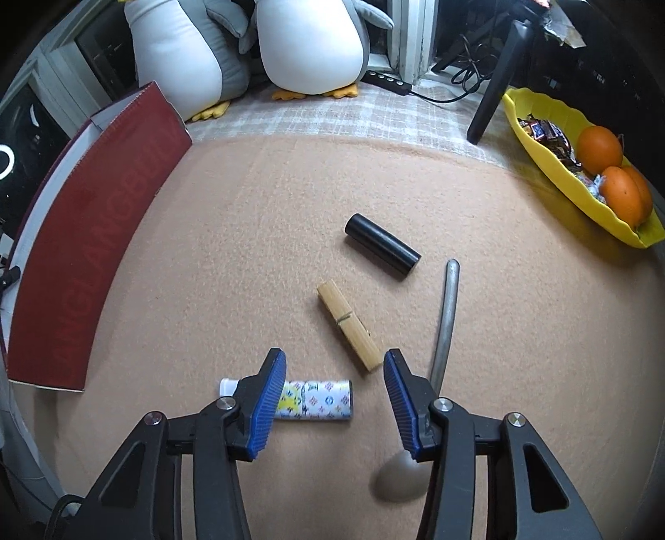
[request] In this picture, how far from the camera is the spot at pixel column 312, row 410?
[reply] 5.2 inches
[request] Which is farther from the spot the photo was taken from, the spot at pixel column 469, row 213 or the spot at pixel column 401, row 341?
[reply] the spot at pixel column 469, row 213
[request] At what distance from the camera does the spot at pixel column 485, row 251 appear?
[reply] 6.4 inches
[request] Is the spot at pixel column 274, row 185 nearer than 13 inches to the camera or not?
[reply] yes
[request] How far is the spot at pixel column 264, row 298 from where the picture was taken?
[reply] 6.5 inches
